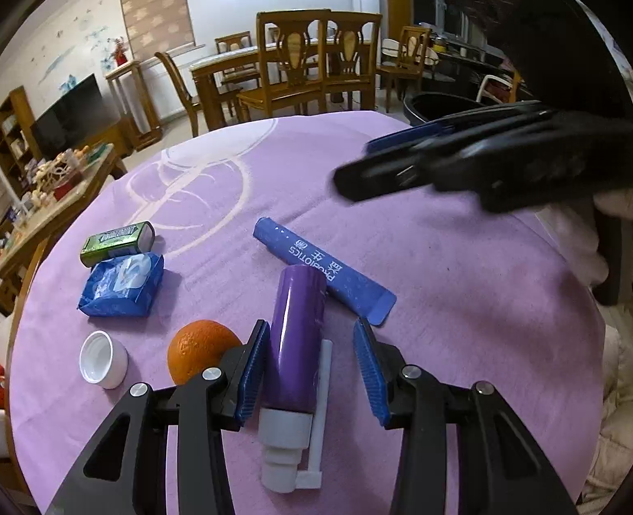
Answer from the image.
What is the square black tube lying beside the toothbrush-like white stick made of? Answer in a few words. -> The tube is purple, not black.
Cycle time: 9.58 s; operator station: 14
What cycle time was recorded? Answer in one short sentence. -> The recorded cycle time was 9.58 s.
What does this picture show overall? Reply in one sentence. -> A black gripper reaches over a cloth-covered round table holding a few small items, with wooden furniture in the room behind.
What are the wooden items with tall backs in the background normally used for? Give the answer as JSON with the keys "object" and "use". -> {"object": "chair", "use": "sitting on"}
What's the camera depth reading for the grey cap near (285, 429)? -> Depth: 7.7 cm.
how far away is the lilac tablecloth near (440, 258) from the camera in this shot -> I'd say 14.5 cm.
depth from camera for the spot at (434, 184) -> It's roughly 6.9 cm from the lens.
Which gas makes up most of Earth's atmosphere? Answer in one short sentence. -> Nitrogen makes up most of Earth's atmosphere.
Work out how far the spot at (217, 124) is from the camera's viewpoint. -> About 162.6 cm.
